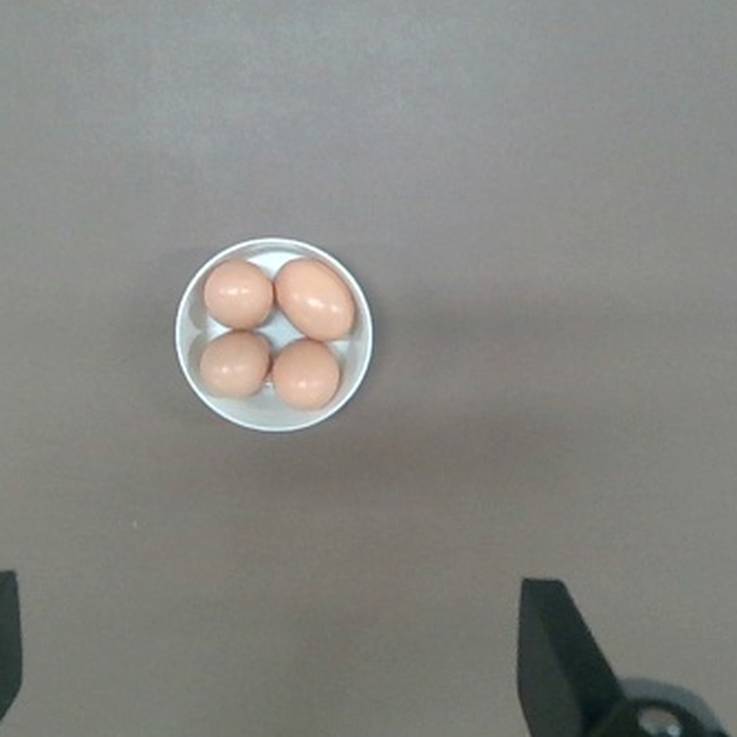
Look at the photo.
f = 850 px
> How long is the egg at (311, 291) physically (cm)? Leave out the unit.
5.8
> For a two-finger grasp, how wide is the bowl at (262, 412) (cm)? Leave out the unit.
12.0
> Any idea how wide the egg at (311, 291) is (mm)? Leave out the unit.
39
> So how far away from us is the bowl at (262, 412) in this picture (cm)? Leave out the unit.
53.0
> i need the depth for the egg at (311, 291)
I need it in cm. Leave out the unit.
51.3
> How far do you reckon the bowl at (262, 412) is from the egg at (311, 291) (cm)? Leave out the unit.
8.3
